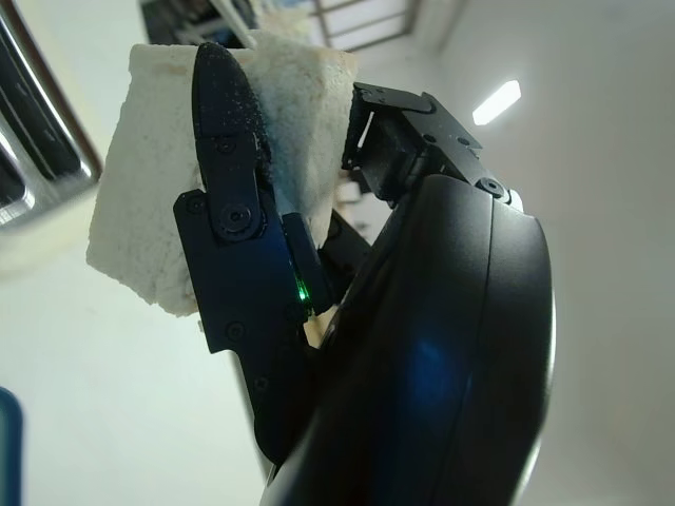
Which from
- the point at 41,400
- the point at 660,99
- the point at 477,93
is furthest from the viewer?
the point at 477,93

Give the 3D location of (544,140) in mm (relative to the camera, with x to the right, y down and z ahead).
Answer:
(2115, -1033, 3046)

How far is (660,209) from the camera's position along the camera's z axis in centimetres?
227.9

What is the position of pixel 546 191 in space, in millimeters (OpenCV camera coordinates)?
(2158, -549, 3084)

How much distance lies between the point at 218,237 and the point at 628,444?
4009mm

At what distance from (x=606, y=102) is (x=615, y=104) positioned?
0.229 ft

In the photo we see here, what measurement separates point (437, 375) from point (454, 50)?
4.923 m

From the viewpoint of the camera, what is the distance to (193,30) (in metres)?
2.768

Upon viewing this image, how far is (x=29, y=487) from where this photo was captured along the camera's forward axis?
0.789ft

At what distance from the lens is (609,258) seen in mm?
2643

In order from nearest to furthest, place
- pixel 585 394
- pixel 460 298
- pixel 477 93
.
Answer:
1. pixel 460 298
2. pixel 585 394
3. pixel 477 93

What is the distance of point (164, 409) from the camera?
40.6 cm

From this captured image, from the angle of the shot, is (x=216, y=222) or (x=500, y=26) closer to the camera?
(x=216, y=222)

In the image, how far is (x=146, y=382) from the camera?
1.273ft

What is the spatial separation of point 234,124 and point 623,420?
3.933 m

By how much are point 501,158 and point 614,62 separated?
1.221 m

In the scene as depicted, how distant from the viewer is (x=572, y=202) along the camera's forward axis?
9.418 ft

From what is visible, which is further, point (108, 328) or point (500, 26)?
point (500, 26)

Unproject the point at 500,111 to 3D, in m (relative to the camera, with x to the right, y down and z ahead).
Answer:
(1.907, -1.491, 3.452)

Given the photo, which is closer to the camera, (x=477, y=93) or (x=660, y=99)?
(x=660, y=99)

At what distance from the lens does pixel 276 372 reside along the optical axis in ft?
0.225

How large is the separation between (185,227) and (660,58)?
137.37 inches

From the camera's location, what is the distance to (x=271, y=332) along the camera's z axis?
70 mm
